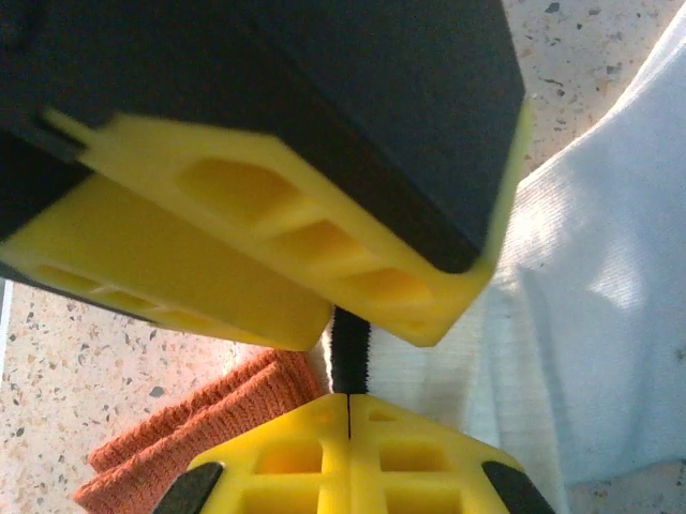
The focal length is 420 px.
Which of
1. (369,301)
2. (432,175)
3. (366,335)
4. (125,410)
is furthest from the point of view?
(125,410)

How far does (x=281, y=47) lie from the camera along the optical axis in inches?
1.01

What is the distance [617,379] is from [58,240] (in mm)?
131

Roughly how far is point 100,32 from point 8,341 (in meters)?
0.170

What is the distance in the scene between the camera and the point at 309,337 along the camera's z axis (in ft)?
0.319

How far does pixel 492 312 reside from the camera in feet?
0.396

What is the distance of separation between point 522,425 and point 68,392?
147 millimetres

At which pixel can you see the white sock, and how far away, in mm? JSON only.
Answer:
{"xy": [600, 278], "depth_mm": 117}

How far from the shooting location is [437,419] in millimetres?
114

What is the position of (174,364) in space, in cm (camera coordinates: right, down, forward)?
(-5.6, 3.4, 13.7)

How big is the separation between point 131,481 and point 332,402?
76mm

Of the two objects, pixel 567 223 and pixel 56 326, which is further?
pixel 56 326

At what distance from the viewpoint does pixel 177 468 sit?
120 millimetres

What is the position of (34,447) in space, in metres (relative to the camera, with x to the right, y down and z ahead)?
(-0.106, 0.064, 0.142)

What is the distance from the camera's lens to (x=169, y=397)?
0.444 ft

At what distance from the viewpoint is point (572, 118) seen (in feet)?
0.407

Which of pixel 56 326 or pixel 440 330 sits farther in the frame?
pixel 56 326

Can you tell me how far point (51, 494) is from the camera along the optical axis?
139 mm
